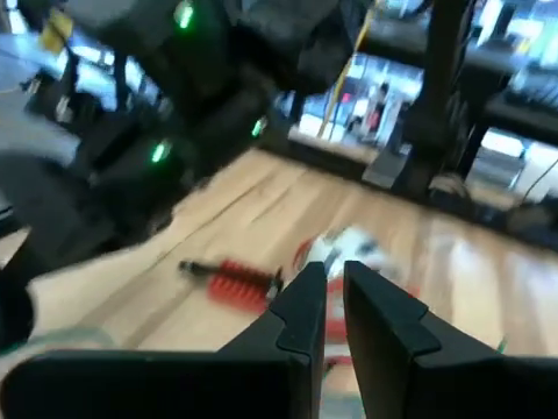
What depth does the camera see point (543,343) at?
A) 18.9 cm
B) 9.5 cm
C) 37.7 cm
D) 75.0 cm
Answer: C)
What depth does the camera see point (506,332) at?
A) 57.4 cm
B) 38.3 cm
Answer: B)
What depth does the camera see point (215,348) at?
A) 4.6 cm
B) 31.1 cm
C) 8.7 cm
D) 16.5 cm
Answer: B)
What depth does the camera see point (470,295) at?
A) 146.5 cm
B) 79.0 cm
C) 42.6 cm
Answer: C)
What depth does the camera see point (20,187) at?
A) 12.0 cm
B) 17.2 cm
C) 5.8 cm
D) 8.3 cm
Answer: B)
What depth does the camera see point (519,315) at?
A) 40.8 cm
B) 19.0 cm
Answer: A)
